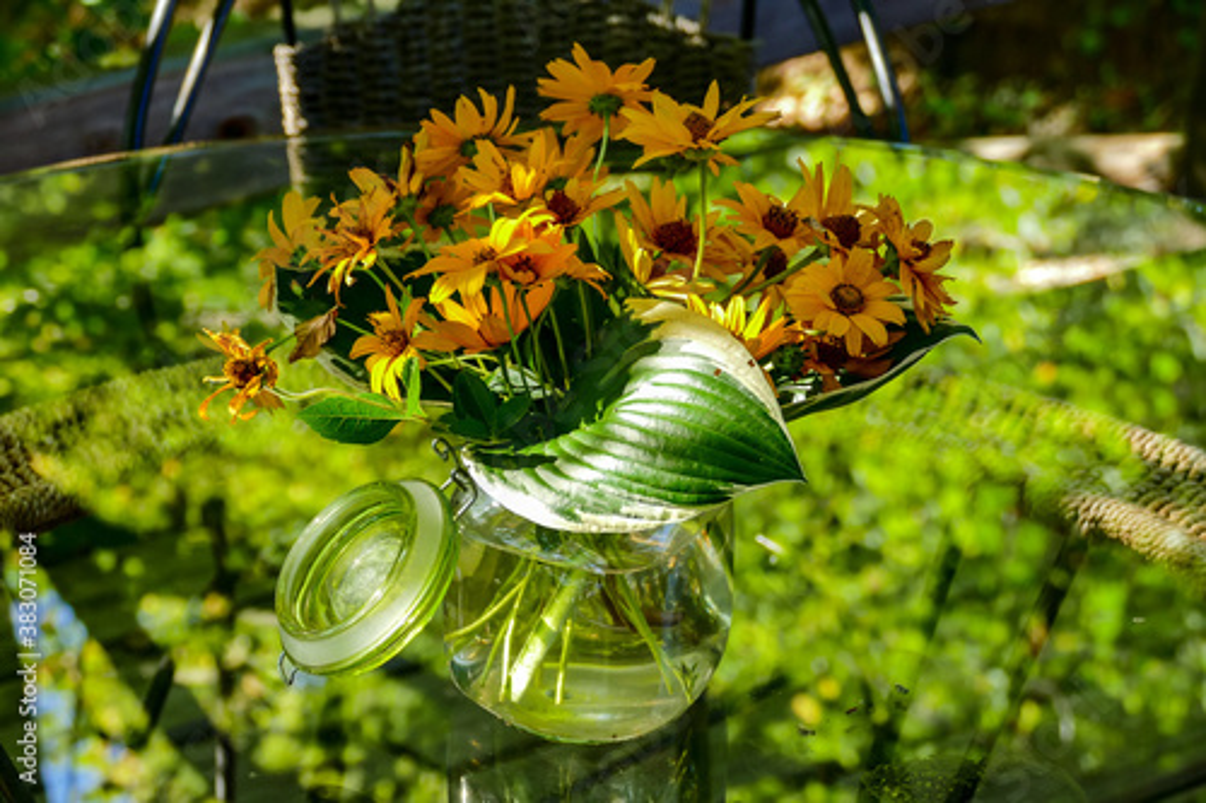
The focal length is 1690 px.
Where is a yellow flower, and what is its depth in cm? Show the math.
Location: (500, 259)
Endpoints: (416, 276), (572, 244)
Size in the image = √((572 − 416)² + (276 − 244)²) = 159 px
Real size ≈ 5.6 cm
Depth = focal length × real size / size in the image = 1690 × 5.6 / 159 = 59.5 cm
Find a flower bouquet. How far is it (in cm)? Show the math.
Location: (570, 387)
Endpoints: (331, 669), (765, 112)
Size in the image = √((765 − 331)² + (669 − 112)²) = 706 px
Real size ≈ 27.0 cm
Depth = focal length × real size / size in the image = 1690 × 27.0 / 706 = 64.6 cm
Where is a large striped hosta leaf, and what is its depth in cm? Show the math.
Location: (652, 435)
Endpoints: (502, 502), (768, 384)
Size in the image = √((768 − 502)² + (502 − 384)²) = 291 px
Real size ≈ 10.2 cm
Depth = focal length × real size / size in the image = 1690 × 10.2 / 291 = 59.2 cm
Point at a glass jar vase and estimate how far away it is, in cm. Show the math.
Location: (512, 604)
Endpoints: (280, 575), (724, 637)
Size in the image = √((724 − 280)² + (637 − 575)²) = 448 px
Real size ≈ 17.7 cm
Depth = focal length × real size / size in the image = 1690 × 17.7 / 448 = 66.8 cm
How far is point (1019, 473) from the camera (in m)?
0.881
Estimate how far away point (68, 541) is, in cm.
82.7
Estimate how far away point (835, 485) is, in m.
0.872
